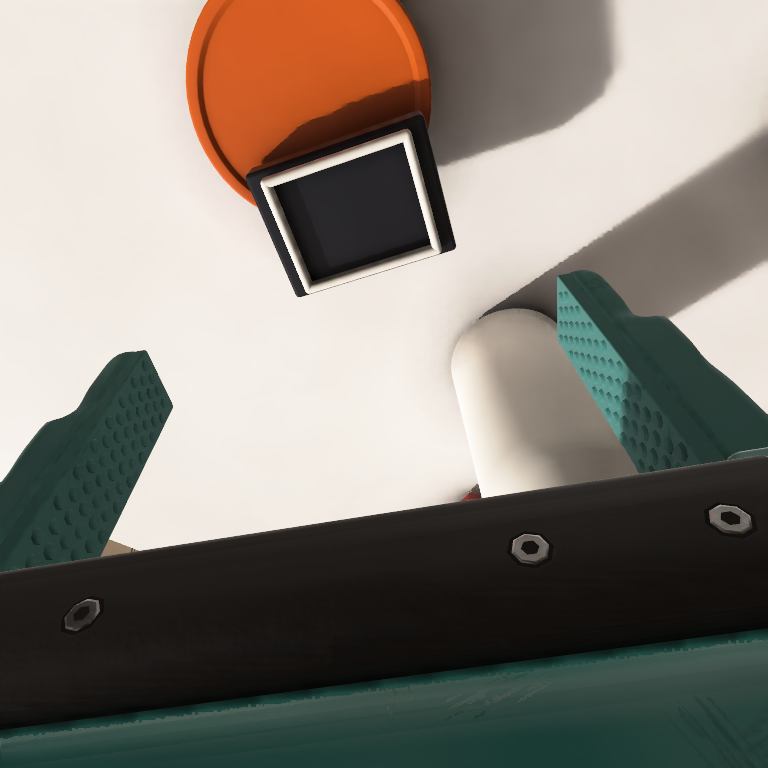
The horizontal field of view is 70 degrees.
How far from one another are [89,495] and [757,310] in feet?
1.224

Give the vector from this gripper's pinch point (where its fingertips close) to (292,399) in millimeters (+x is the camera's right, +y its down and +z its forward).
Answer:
(-52, 21, 213)

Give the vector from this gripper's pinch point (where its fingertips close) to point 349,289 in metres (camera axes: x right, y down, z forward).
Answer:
(-0.012, -0.045, 0.172)

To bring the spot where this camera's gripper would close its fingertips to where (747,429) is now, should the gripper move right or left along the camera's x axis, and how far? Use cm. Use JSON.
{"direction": "right", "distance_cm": 6.4}

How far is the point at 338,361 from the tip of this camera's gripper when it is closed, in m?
0.200

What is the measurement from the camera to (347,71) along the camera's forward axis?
0.231m

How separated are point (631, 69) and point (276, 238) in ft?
0.623

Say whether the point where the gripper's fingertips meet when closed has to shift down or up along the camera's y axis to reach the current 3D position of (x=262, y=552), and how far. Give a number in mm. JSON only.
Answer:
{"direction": "down", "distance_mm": 31}

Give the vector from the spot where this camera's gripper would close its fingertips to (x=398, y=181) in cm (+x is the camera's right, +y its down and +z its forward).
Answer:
(1.5, -7.6, 8.6)

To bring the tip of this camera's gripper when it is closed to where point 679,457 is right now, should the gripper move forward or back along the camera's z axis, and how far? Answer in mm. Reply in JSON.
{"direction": "back", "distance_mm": 65}

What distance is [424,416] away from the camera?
1.233 feet

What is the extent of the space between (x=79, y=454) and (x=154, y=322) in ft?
0.776

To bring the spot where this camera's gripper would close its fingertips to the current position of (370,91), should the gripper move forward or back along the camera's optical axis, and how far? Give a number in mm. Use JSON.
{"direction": "forward", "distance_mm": 83}

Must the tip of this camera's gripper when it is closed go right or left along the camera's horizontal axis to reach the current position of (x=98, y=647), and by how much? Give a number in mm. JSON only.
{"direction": "left", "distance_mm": 22}

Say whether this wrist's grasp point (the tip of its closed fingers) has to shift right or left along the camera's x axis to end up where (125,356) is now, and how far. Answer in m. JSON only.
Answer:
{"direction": "left", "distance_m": 0.061}

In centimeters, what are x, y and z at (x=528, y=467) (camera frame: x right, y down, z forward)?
(5.9, 3.4, 22.6)

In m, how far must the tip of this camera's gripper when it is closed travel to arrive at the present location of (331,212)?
0.114

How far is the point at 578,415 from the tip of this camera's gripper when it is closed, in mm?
128

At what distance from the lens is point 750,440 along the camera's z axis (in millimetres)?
82

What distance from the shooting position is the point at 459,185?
0.965 ft
